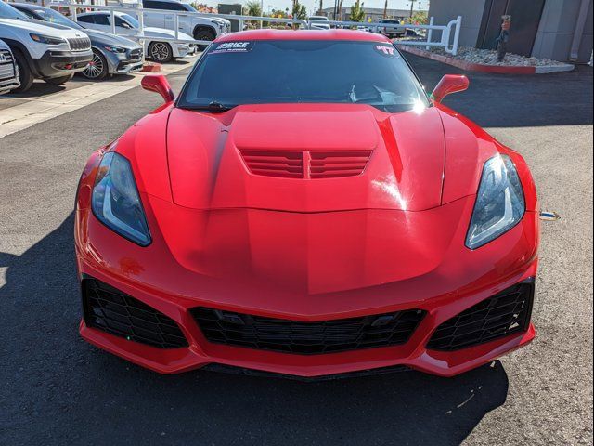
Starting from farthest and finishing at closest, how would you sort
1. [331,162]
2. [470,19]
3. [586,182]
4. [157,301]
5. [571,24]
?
[470,19], [571,24], [586,182], [331,162], [157,301]

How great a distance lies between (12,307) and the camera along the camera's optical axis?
246cm

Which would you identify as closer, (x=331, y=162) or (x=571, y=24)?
(x=331, y=162)

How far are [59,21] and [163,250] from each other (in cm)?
1021

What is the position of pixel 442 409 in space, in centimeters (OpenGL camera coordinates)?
(56, -72, -190)

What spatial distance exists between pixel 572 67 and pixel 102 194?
46.3 ft

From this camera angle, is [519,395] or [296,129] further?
[296,129]

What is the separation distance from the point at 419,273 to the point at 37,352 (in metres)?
1.68

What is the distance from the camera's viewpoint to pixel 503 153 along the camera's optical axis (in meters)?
2.34

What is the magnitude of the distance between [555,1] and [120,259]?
16.5 meters

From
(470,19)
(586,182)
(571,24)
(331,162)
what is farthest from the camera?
(470,19)

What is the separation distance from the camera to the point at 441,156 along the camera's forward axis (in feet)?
7.30

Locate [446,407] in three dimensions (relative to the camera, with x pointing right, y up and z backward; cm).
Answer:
(59, -72, -191)

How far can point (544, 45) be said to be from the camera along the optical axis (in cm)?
1473

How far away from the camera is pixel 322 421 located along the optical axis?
1844 millimetres

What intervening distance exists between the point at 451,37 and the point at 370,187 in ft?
77.9

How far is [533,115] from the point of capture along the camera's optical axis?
7.61 metres

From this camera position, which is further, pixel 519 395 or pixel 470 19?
pixel 470 19

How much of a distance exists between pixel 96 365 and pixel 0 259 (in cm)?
129

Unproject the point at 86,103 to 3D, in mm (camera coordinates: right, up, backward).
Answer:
(-3467, 1967, -8070)

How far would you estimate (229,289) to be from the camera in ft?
5.35

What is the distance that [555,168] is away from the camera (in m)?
5.01

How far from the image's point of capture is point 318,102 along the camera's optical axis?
2865 mm
